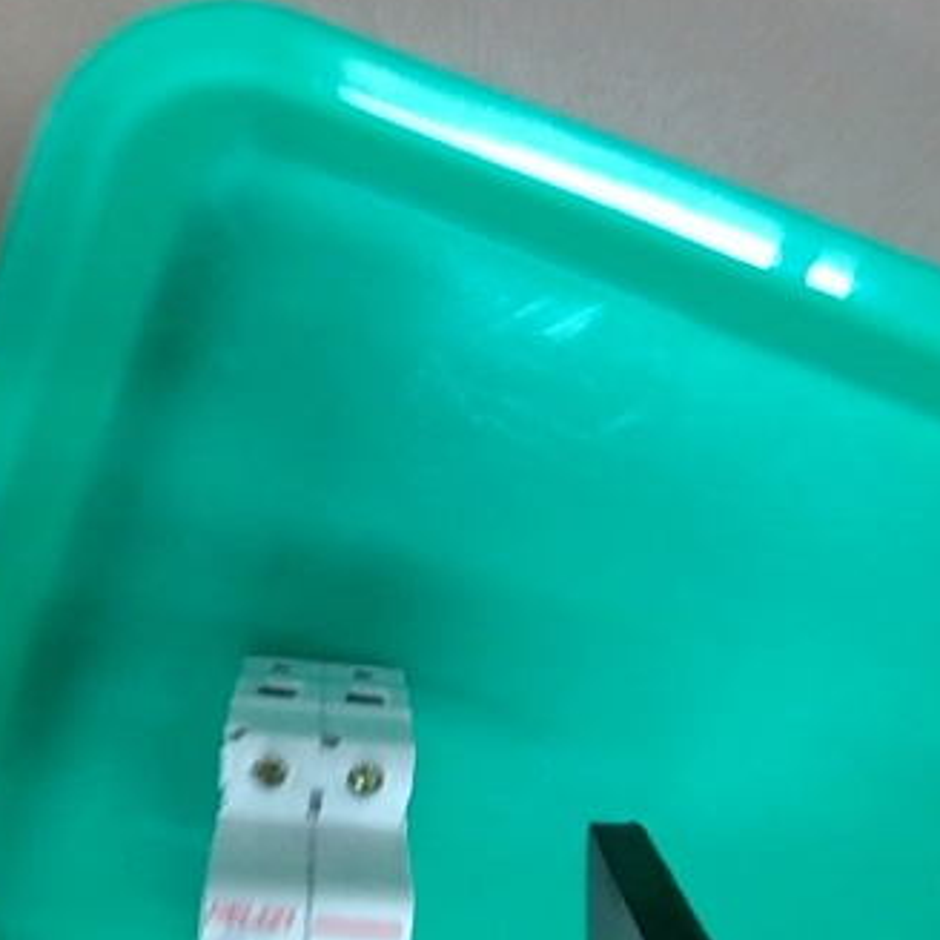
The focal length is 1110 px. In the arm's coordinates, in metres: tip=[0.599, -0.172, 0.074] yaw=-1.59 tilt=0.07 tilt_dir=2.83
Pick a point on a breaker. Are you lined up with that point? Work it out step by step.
Breaker: pixel (313, 901)
Spot straight below the gripper: (278, 719)
Gap right in the picture ≈ 0.006 m
Gap up in the picture ≈ -0.020 m
Picture right, in the arm's axes = (cos(yaw), sin(yaw)) = (cos(-1.59), sin(-1.59)) = (-0.019, -1.000)
Picture up, in the arm's axes = (-sin(yaw), cos(yaw)) = (1.000, -0.019)
Move = gap right · picture right + gap up · picture up = 0.006 · (-0.019, -1.000) + (-0.020) · (1.000, -0.019) = (-0.020, -0.006) m
Goal = tip + move = (0.599, -0.172) + (-0.020, -0.006) = (0.579, -0.178) m
Length of the move = √((-0.020)² + (-0.006)²) = 0.021 m
Lined up (within 0.02 m)? 0.021 ≥ 0.02, so no
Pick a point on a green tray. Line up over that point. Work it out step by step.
Green tray: pixel (786, 614)
Spot straight below the gripper: (278, 719)
Gap right in the picture ≈ 0.108 m
Gap up in the picture ≈ 0.008 m
Picture right, in the arm's axes = (cos(yaw), sin(yaw)) = (cos(-1.59), sin(-1.59)) = (-0.019, -1.000)
Picture up, in the arm's axes = (-sin(yaw), cos(yaw)) = (1.000, -0.019)
Move = gap right · picture right + gap up · picture up = 0.108 · (-0.019, -1.000) + 0.008 · (1.000, -0.019) = (0.006, -0.108) m
Goal = tip + move = (0.599, -0.172) + (0.006, -0.108) = (0.605, -0.280) m
Length of the move = √(0.006² + (-0.108)²) = 0.108 m
Already lined up (within 0.02 m)? 0.108 ≥ 0.02, so no
